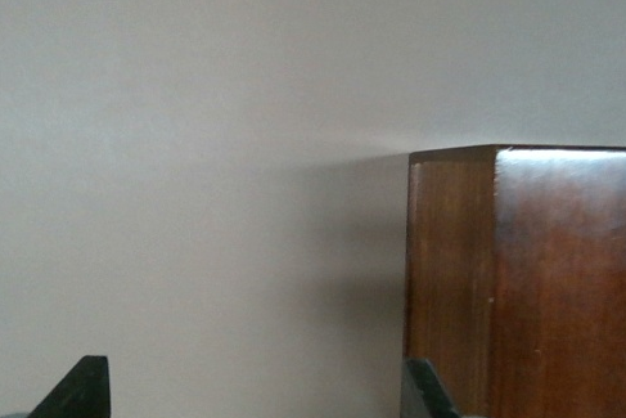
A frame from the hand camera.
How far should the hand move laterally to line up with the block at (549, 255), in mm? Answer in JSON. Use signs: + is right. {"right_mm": 202}
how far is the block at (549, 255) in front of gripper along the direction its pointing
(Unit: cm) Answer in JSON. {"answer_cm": 20.0}
